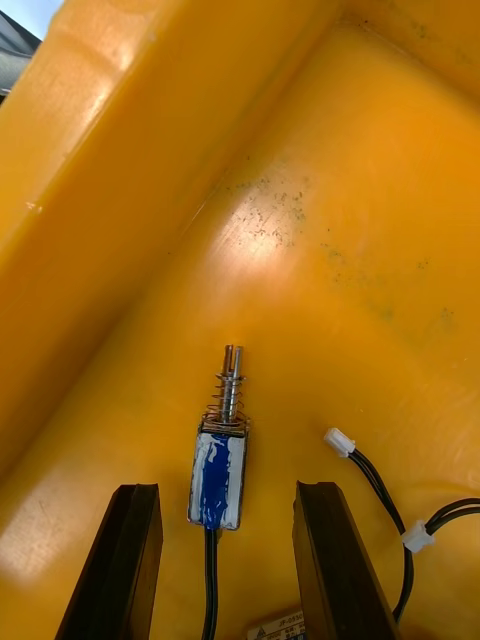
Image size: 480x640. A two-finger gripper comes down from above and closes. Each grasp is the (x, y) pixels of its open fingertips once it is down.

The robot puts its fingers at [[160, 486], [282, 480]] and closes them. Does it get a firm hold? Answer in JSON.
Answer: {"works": true}

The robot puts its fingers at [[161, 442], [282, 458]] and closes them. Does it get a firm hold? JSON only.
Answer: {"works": true}

